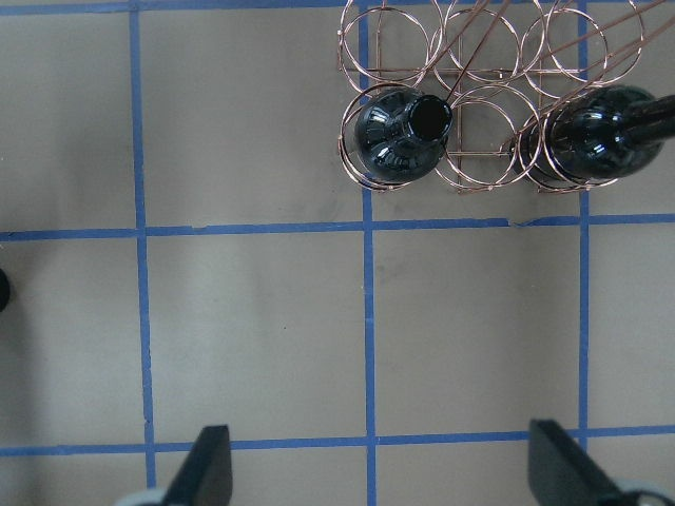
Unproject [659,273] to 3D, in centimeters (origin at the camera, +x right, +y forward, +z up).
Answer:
(35.4, 54.1, -2.3)

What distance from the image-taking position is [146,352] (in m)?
0.535

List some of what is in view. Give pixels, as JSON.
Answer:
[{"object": "basket", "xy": [464, 63]}]

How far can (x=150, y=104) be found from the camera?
52.1cm

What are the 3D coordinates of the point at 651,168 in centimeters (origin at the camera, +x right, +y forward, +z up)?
(34.1, 53.5, 9.3)

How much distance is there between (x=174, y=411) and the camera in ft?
1.770

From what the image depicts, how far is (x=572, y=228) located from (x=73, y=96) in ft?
1.820

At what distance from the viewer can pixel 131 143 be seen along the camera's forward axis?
1.715ft

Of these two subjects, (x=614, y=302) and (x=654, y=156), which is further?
(x=614, y=302)

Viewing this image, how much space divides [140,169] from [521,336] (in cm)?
45.2

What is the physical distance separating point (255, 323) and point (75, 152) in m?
0.265

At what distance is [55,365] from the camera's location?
21.04 inches

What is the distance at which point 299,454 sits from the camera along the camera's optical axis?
544 millimetres

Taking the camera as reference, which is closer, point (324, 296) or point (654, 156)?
point (654, 156)

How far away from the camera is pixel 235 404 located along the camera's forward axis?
54.0 centimetres

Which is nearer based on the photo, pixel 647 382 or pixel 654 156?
pixel 654 156

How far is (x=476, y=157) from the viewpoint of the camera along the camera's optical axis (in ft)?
1.739

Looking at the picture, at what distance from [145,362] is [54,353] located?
0.099 meters
